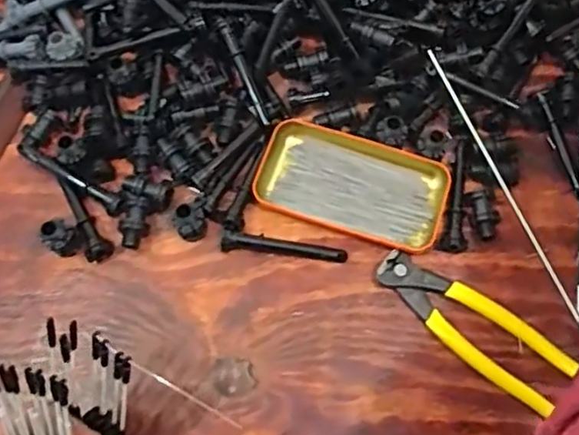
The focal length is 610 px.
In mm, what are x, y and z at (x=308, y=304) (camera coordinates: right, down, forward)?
(15, 66, 470)

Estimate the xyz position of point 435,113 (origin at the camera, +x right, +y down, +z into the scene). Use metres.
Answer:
(0.123, -0.088, 0.508)

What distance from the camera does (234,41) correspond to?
0.501 m

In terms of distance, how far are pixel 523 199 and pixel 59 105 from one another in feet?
1.289

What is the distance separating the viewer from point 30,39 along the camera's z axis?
53.2 centimetres

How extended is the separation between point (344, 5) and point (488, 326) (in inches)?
11.36

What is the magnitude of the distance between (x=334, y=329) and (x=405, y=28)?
0.251 meters

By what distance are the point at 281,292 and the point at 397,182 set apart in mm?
128

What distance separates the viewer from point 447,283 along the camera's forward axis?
454mm

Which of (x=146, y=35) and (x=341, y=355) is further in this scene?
(x=146, y=35)

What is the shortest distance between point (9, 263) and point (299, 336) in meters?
0.236

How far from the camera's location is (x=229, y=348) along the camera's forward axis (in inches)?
18.19

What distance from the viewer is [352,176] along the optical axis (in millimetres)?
499

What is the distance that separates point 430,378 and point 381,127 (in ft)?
0.637

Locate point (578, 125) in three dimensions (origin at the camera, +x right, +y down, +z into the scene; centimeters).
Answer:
(24.3, -7.7, 50.0)

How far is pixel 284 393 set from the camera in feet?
1.473

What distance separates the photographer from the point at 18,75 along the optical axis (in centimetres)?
52.9

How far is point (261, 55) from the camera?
51.0 centimetres

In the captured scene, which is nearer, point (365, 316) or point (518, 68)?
point (365, 316)

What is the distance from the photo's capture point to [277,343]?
1.513 ft
